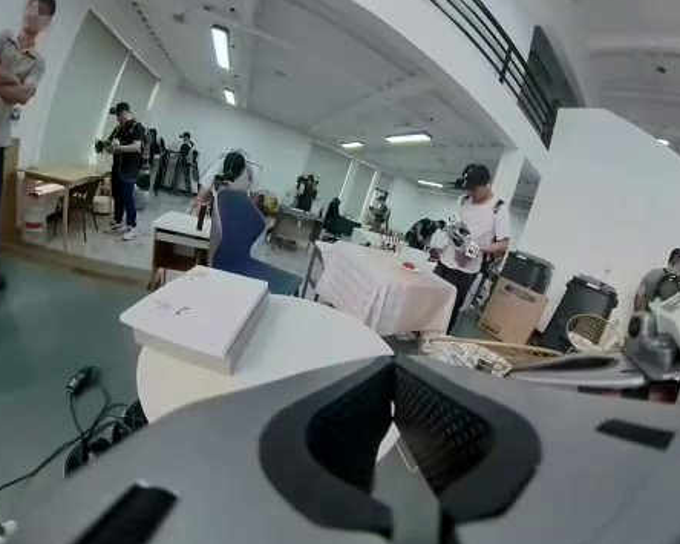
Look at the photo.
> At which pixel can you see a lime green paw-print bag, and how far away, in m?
not in view
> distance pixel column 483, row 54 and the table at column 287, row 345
around 3.22m
